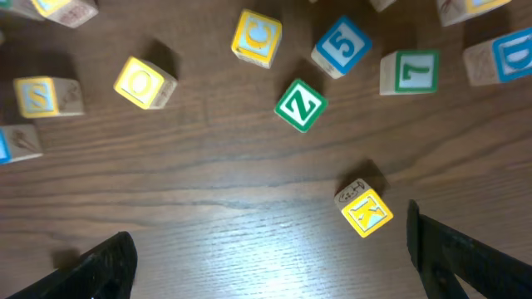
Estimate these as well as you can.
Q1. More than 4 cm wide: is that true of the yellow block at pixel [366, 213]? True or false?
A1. false

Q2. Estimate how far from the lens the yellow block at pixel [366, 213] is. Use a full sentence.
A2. The camera is separated from the yellow block at pixel [366, 213] by 21.1 cm.

